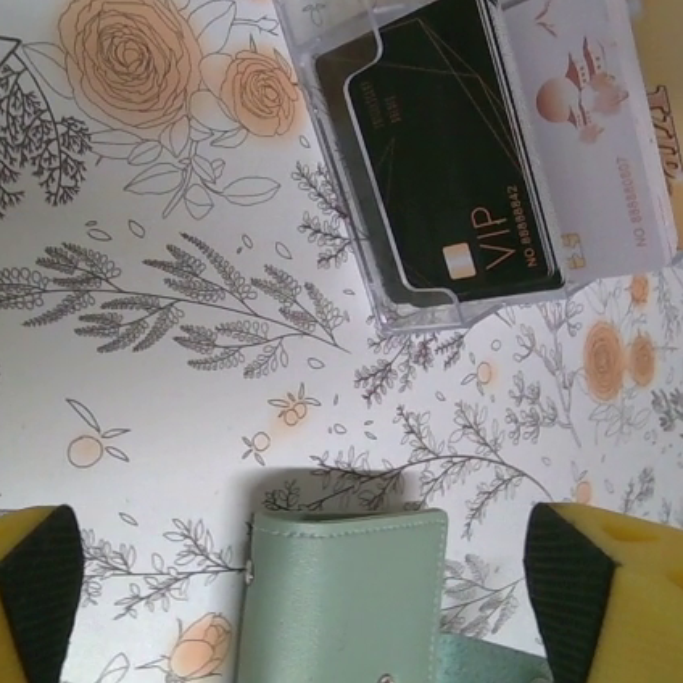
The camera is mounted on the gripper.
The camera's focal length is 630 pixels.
(1) Would the dark VIP card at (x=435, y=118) be narrow enough to fit between fingers spread 10 centimeters apart?
Solution: Yes
(2) Up or down: where is the green card holder at (x=342, y=600) in the image relative to the dark VIP card?
Solution: Down
